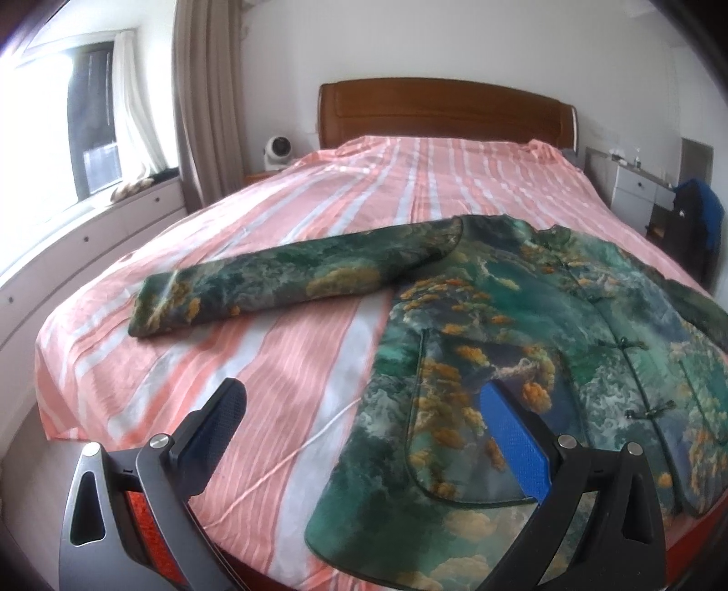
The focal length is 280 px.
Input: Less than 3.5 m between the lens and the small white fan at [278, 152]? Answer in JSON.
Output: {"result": true}
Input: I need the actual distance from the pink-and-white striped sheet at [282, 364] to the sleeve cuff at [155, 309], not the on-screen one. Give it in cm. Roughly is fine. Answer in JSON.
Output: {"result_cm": 19}
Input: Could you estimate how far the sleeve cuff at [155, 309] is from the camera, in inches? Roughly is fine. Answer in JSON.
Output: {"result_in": 11}
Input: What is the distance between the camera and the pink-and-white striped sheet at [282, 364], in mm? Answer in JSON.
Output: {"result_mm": 242}
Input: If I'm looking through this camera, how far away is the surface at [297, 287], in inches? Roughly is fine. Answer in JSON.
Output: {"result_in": 12}
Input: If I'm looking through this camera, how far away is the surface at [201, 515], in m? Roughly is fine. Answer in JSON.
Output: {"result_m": 0.12}
